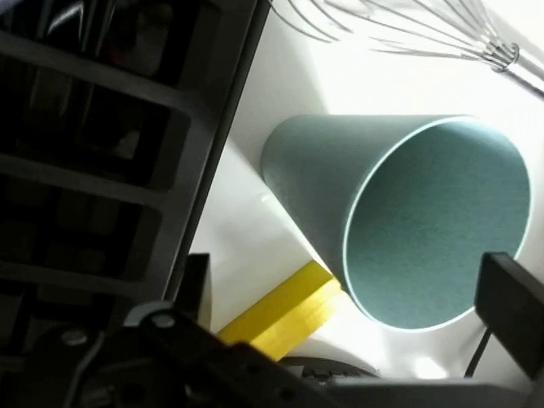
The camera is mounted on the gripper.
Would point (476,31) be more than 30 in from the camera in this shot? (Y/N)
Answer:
N.
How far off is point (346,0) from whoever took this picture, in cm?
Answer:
28.8 cm.
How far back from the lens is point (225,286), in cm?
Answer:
32.3 cm.
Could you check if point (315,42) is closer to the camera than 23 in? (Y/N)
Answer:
Y.
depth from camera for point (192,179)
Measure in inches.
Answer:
10.1 in.
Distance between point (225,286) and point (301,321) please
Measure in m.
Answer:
0.054 m.
